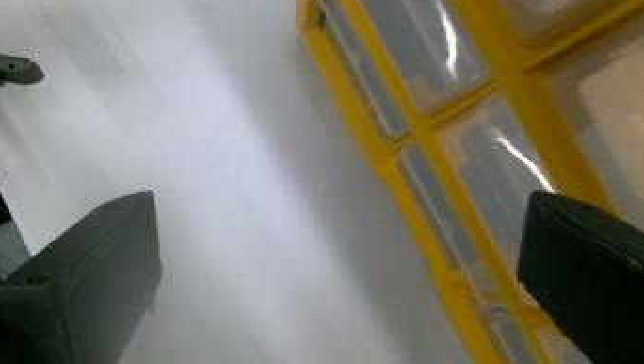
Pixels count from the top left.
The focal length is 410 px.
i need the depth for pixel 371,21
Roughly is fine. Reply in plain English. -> 24 cm.
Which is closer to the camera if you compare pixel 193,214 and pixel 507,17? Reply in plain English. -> Pixel 507,17 is the nearer one.
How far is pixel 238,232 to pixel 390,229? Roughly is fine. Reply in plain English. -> It comes to 13 cm.
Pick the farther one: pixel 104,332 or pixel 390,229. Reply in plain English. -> The more distant is pixel 390,229.
